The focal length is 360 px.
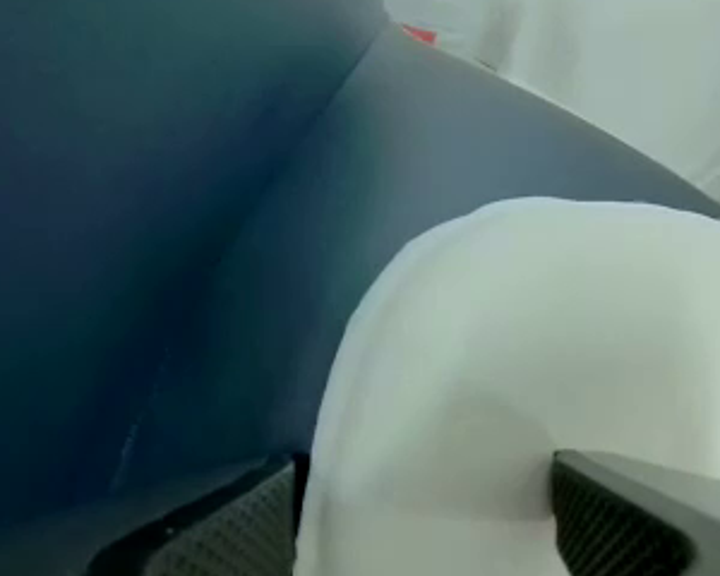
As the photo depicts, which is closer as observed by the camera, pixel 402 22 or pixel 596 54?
pixel 402 22

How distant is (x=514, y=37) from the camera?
70.4 centimetres

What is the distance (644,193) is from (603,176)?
37 mm

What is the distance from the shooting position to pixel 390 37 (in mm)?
204

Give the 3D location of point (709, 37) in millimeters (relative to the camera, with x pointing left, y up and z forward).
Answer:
(-684, 521, 428)

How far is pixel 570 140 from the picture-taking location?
19.7 cm

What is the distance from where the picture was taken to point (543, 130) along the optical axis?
19.6 cm

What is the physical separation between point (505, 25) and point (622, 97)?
0.336 metres

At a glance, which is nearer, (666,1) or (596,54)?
(666,1)

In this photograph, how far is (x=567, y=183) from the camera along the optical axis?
7.12 inches

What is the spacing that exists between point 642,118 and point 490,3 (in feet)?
1.603

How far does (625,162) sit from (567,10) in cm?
69.9

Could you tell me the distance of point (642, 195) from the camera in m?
0.189

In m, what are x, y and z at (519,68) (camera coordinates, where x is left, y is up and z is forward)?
(-0.384, 0.559, 0.762)

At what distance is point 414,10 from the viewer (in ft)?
1.725

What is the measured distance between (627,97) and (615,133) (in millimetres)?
109

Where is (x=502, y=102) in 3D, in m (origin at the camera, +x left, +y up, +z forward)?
(-0.087, 0.118, 0.199)

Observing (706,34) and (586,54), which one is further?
(586,54)

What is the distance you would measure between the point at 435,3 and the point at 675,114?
2.049ft

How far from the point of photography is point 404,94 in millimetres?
187

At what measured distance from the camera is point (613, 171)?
0.192 m
